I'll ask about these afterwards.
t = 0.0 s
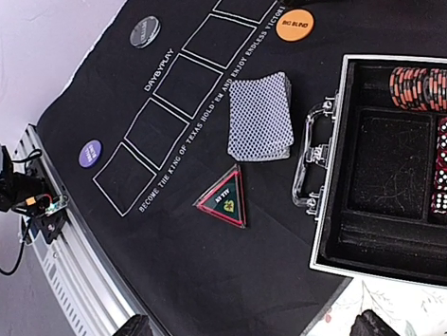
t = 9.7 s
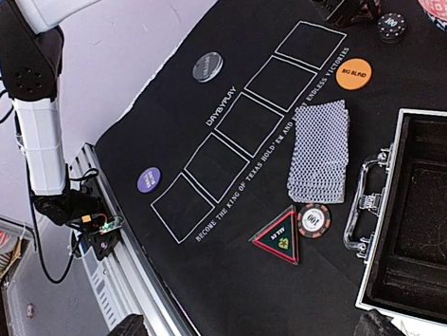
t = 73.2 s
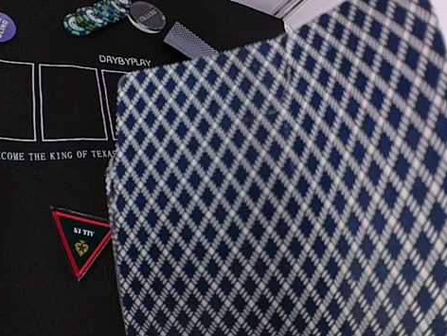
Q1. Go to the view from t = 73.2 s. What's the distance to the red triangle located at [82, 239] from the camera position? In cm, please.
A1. That's 26.4 cm.

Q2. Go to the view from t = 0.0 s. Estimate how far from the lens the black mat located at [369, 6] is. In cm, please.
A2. It's roughly 32.2 cm from the lens.

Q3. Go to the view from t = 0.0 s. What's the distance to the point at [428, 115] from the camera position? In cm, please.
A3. The depth is 24.6 cm.

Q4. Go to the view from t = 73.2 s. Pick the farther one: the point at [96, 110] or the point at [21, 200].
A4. Looks like the point at [96, 110].

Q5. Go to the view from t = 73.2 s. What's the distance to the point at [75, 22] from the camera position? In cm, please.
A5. The camera is 35.1 cm from the point at [75, 22].

